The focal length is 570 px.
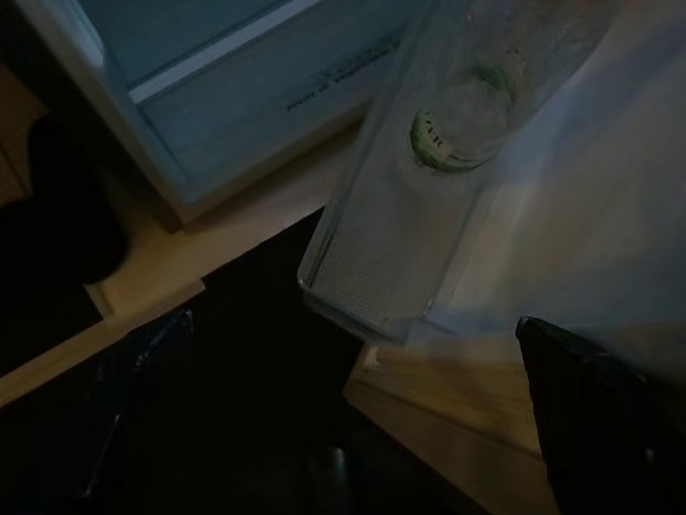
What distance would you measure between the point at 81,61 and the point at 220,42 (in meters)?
0.14

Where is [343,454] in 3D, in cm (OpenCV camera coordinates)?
(0.0, 22.3, 63.7)

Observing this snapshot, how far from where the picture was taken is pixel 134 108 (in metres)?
0.40

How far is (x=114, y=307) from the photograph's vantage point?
0.63 m

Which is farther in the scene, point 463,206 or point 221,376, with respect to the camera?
point 221,376

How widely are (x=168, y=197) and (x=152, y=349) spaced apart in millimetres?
468

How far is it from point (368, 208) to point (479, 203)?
0.07 metres

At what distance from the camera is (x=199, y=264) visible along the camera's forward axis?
25.65 inches

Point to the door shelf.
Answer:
[414, 256]

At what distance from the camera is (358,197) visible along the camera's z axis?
1.107 ft

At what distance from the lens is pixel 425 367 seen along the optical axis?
0.23m

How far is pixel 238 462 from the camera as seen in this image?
63.7 centimetres

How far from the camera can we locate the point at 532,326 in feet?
0.36

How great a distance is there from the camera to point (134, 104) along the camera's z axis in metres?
0.41

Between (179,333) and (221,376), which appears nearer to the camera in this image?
(179,333)

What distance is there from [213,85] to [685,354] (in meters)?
0.42

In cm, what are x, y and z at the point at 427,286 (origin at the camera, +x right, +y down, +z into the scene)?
(5.0, 1.7, 34.1)

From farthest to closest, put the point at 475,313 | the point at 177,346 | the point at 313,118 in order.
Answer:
the point at 313,118 > the point at 475,313 > the point at 177,346
